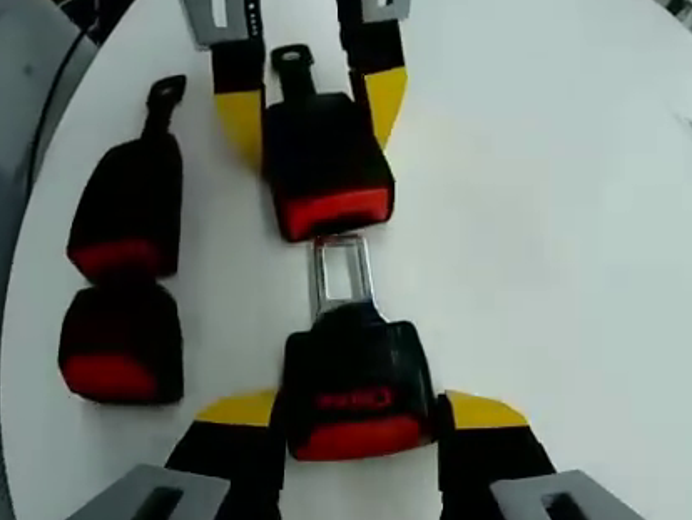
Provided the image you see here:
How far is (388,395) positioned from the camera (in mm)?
108

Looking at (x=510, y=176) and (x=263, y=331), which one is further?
(x=510, y=176)

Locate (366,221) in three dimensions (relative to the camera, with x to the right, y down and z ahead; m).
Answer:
(0.009, -0.017, 0.158)

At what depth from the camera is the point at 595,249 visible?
16.8 centimetres

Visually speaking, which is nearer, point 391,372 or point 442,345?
point 391,372

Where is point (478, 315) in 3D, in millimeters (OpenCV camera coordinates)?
(60, 26, 153)

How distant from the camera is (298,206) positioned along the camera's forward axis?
0.145 metres

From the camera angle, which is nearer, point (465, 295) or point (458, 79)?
point (465, 295)

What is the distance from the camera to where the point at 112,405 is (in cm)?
12.9

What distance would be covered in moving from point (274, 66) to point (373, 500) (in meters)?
0.260

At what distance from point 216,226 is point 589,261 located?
0.202 meters

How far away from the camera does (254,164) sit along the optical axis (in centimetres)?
18.7

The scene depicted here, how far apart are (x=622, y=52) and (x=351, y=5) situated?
16.19 inches

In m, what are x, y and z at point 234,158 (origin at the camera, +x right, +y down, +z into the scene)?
(-0.063, -0.057, 0.188)

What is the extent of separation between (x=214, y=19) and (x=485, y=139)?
16.8cm

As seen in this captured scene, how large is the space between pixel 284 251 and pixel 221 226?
3.6 centimetres

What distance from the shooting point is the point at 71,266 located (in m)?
0.156

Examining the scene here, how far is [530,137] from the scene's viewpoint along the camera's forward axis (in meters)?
0.203

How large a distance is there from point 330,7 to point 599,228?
294mm

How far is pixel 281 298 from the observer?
0.155 meters

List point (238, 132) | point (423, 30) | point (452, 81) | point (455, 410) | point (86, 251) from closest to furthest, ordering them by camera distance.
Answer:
point (455, 410)
point (86, 251)
point (238, 132)
point (452, 81)
point (423, 30)

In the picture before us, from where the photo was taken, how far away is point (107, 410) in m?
0.127

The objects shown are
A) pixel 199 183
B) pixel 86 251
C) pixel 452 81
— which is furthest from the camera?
pixel 452 81
